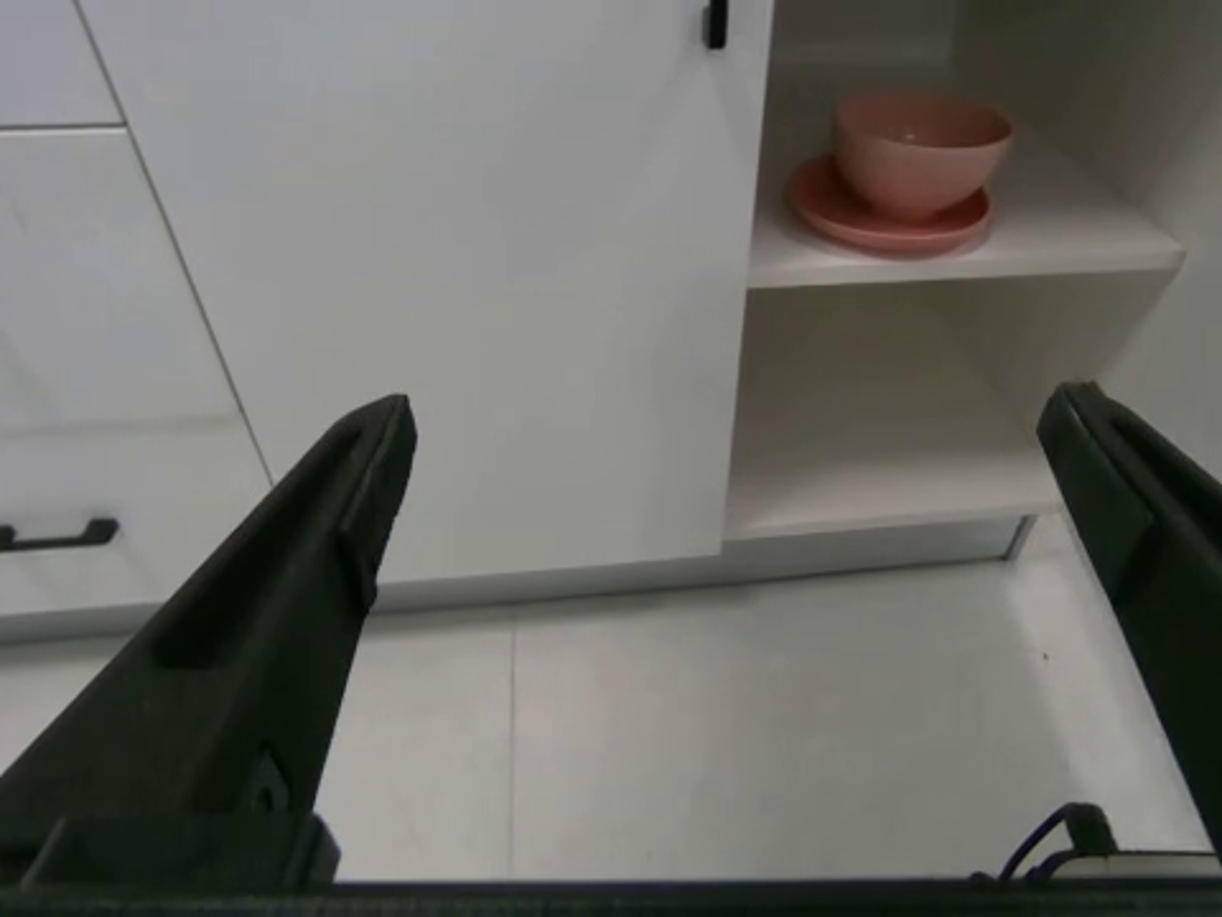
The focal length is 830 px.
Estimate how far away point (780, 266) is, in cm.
65.1
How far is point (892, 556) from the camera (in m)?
0.931
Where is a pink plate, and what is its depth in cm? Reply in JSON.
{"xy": [826, 205], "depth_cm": 69.5}
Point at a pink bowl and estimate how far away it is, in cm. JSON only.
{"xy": [907, 174], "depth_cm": 65.6}
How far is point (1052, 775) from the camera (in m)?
0.776
